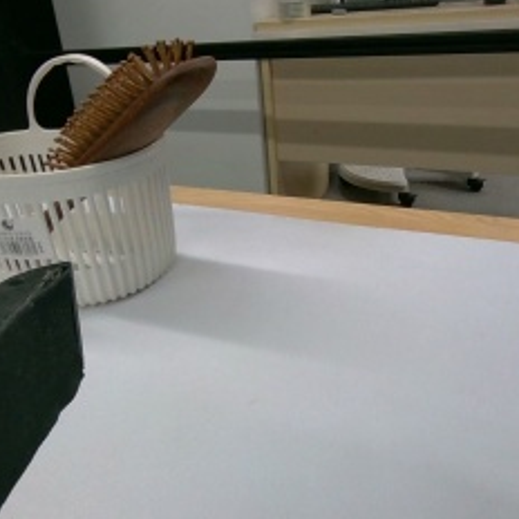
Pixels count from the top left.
**In a left-right mirrored copy of this photo, which side shows the brown wooden hairbrush, right or left?
(A) left
(B) right**
(B)

**Suppose the picture is shown in a mirror. Does the basket at <86, 215> then appear on the left?
(A) yes
(B) no**
(B)

